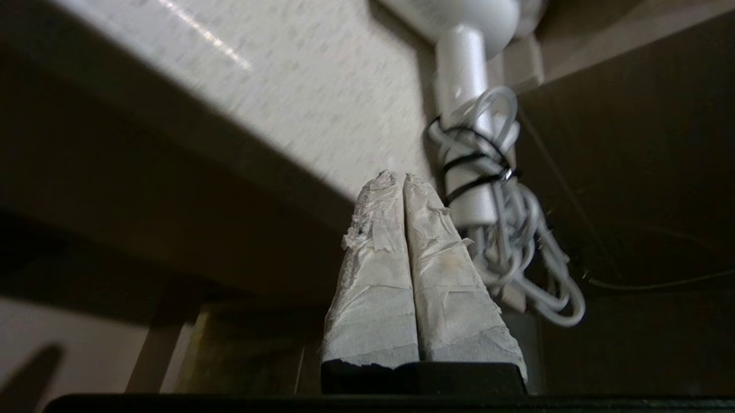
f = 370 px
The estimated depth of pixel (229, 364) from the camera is 63 cm.
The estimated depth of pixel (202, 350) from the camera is 67 cm.
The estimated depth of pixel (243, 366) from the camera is 61 cm.
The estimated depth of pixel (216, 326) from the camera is 68 cm.
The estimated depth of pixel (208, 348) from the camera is 67 cm.
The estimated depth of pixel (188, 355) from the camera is 66 cm.
